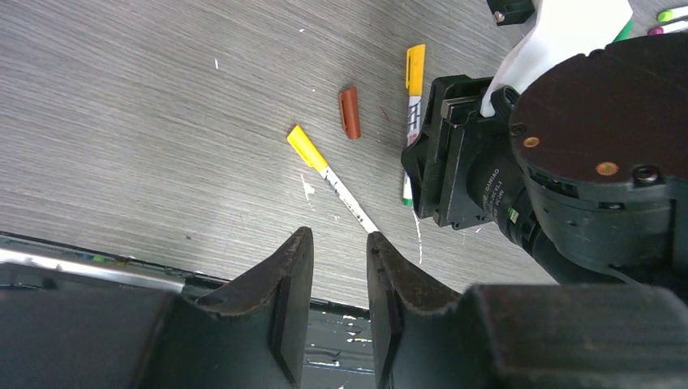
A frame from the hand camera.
camera to pixel (651, 185) distance pls
No need to be exact. 8 cm or so.
Camera-to-pixel (556, 214) range? No need to be exact. About 11 cm from the camera.
Is it pixel (505, 182) or pixel (25, 117) that's farther from the camera? Pixel (25, 117) is the more distant one.
Tell me the distance from the camera to pixel (666, 209). No need to be exact. About 9 cm from the camera.
